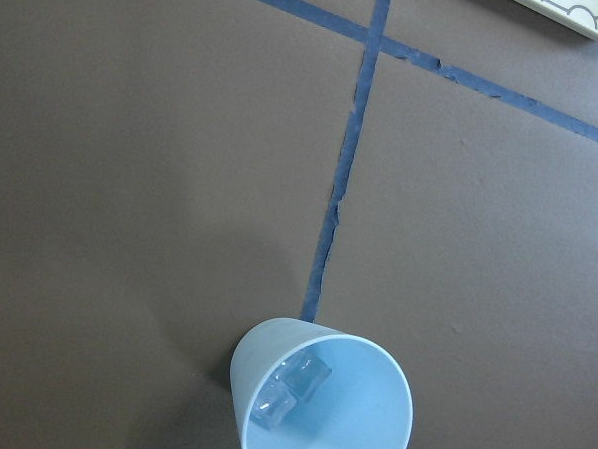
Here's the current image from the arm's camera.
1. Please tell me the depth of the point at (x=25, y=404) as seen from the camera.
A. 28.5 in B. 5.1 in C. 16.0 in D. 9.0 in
D
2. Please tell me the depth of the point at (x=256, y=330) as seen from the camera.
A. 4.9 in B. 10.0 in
B
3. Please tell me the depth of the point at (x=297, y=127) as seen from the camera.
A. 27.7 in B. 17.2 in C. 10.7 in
C
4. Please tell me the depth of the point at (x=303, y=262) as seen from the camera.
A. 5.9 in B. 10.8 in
B
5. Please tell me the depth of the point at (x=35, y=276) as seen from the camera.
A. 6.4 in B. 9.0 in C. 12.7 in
B
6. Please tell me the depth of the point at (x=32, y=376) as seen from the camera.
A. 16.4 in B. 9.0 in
B
